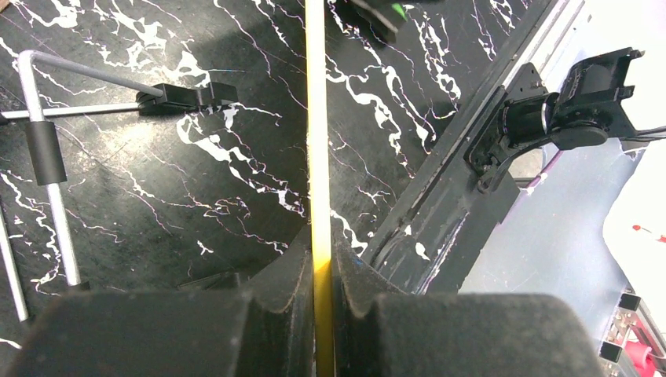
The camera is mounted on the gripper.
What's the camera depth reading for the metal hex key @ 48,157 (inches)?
6 in
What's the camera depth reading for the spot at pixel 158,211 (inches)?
11 in
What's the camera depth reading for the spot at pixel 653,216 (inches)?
27 in
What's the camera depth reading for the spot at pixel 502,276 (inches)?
19 in
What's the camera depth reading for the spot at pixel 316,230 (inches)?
4 in
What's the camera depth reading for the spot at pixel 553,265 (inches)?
21 in
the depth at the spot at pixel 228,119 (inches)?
12 in
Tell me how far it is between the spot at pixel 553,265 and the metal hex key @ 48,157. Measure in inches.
25 in
